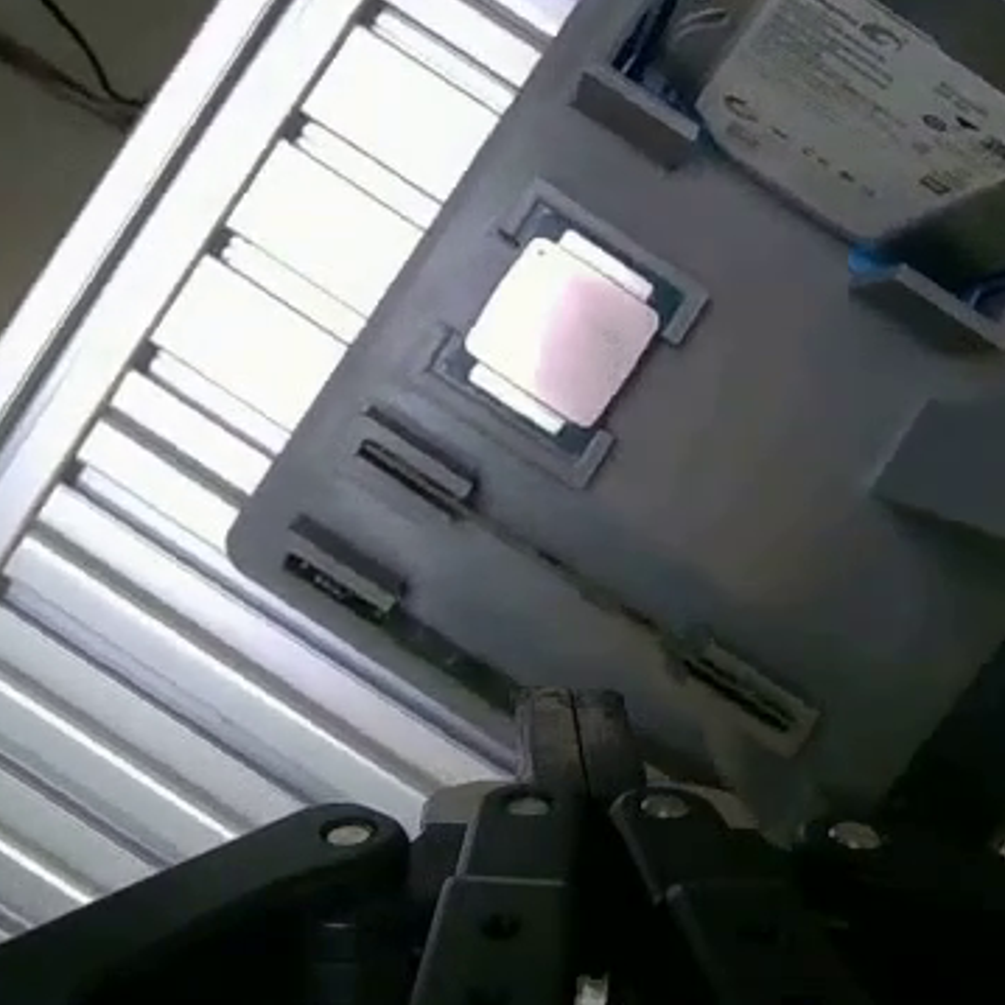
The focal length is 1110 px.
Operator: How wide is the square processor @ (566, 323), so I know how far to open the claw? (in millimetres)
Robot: Approximately 43mm
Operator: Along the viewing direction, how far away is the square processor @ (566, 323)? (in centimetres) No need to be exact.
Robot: Approximately 29cm
